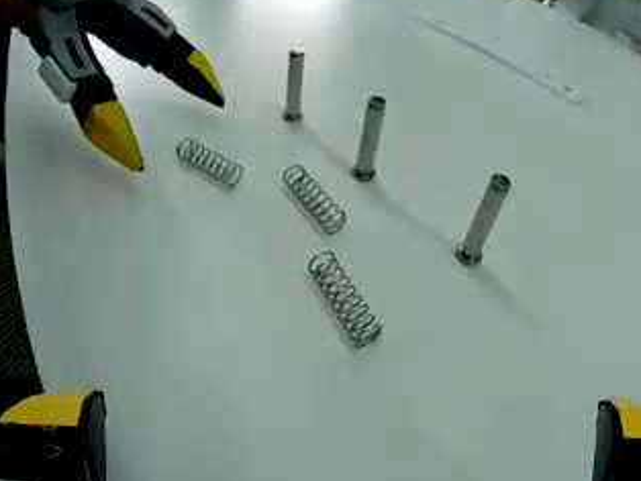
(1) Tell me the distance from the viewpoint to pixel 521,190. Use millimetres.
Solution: I'd say 302 mm.
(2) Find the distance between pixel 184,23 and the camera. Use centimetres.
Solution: Around 49.1 cm.
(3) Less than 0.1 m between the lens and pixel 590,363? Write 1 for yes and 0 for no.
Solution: 0
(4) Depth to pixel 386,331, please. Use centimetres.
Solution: Around 21.0 cm.
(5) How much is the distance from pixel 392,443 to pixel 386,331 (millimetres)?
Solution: The distance is about 58 mm.
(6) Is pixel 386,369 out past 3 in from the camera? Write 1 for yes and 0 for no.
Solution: 1
